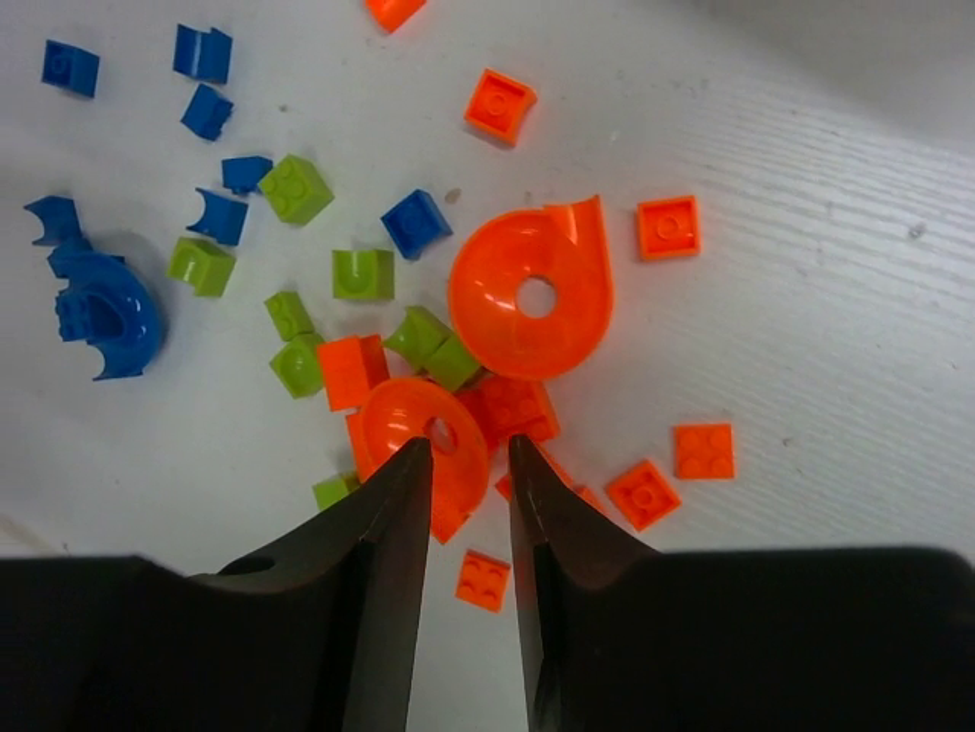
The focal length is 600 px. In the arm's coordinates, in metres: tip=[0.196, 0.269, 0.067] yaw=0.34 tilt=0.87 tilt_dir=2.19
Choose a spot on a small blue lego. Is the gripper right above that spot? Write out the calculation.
Small blue lego: pixel (415, 221)
Going straight down, the gripper lands at: (506, 429)
Offset right in the picture ≈ -0.030 m
Offset up in the picture ≈ 0.063 m
Picture right, in the arm's axes = (cos(yaw), sin(yaw)) = (cos(0.34), sin(0.34)) = (0.943, 0.333)
Picture up, in the arm's axes = (-sin(yaw), cos(yaw)) = (-0.333, 0.943)
Move = offset right × picture right + offset up × picture up = -0.030 × (0.943, 0.333) + 0.063 × (-0.333, 0.943) = (-0.049, 0.049) m
Goal = tip + move = (0.196, 0.269) + (-0.049, 0.049) = (0.147, 0.318) m
Length of the move = √((-0.049)² + 0.049²) = 0.069 m
Lined up (within 0.02 m)? 0.069 ≥ 0.02, so no
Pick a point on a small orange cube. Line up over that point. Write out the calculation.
Small orange cube: pixel (668, 235)
Going straight down, the gripper lands at: (506, 429)
Offset right in the picture ≈ 0.046 m
Offset up in the picture ≈ 0.056 m
Picture right, in the arm's axes = (cos(yaw), sin(yaw)) = (cos(0.34), sin(0.34)) = (0.943, 0.333)
Picture up, in the arm's axes = (-sin(yaw), cos(yaw)) = (-0.333, 0.943)
Move = offset right × picture right + offset up × picture up = 0.046 × (0.943, 0.333) + 0.056 × (-0.333, 0.943) = (0.025, 0.068) m
Goal = tip + move = (0.196, 0.269) + (0.025, 0.068) = (0.221, 0.337) m
Length of the move = √(0.025² + 0.068²) = 0.072 m
Already lined up (within 0.02 m)? 0.072 ≥ 0.02, so no
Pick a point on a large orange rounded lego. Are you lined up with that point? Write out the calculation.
Large orange rounded lego: pixel (553, 244)
Going straight down, the gripper lands at: (506, 429)
Offset right in the picture ≈ 0.016 m
Offset up in the picture ≈ 0.054 m
Picture right, in the arm's axes = (cos(yaw), sin(yaw)) = (cos(0.34), sin(0.34)) = (0.943, 0.333)
Picture up, in the arm's axes = (-sin(yaw), cos(yaw)) = (-0.333, 0.943)
Move = offset right × picture right + offset up × picture up = 0.016 × (0.943, 0.333) + 0.054 × (-0.333, 0.943) = (-0.003, 0.056) m
Goal = tip + move = (0.196, 0.269) + (-0.003, 0.056) = (0.193, 0.325) m
Length of the move = √((-0.003)² + 0.056²) = 0.056 m
Lined up (within 0.02 m)? 0.056 ≥ 0.02, so no
